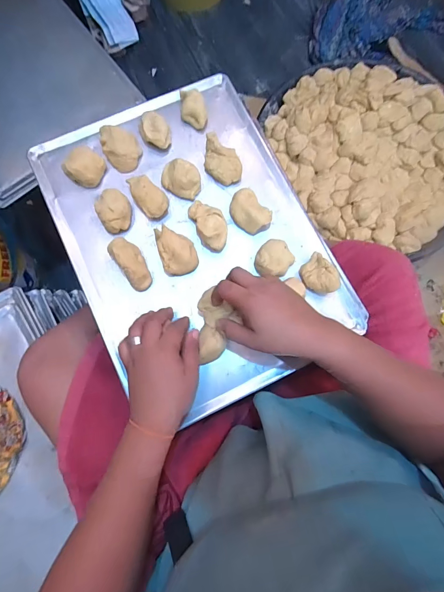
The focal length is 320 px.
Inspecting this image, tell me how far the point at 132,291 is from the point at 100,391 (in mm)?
149

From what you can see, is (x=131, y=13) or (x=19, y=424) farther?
(x=131, y=13)

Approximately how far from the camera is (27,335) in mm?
560

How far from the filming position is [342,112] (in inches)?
30.60

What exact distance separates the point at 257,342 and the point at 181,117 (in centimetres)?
35.7

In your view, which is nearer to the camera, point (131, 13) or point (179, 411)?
point (179, 411)

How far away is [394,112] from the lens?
2.538 feet

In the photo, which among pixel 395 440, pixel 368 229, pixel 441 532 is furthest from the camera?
pixel 368 229

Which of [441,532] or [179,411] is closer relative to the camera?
[441,532]

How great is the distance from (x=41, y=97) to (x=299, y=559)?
795mm

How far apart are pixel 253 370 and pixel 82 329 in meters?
0.298

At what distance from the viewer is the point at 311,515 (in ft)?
0.820

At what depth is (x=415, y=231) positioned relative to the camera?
0.736 meters

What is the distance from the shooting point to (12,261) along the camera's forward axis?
0.700 meters

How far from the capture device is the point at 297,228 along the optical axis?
45.2 cm

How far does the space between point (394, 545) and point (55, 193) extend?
0.530 metres

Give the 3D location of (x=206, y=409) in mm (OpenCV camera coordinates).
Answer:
(-20, 147, 410)

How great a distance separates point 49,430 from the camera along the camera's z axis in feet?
1.477

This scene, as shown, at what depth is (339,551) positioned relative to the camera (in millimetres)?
213

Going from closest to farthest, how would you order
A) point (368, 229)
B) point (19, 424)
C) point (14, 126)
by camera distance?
point (19, 424) < point (14, 126) < point (368, 229)

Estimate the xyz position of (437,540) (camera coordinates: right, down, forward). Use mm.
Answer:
(140, 159, 206)

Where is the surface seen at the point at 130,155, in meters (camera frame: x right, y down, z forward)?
(-0.132, -0.202, 0.454)

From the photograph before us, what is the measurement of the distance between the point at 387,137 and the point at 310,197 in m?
0.272
